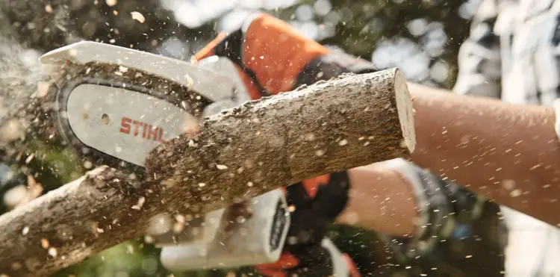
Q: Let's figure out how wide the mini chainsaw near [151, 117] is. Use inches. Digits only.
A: 4.1
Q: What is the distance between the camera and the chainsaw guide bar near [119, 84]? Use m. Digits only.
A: 0.412
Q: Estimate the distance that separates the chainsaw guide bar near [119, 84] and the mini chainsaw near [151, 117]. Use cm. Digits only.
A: 3.3
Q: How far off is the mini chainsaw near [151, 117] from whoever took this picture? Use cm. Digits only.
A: 41.2
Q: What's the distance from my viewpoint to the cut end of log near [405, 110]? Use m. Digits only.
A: 0.365
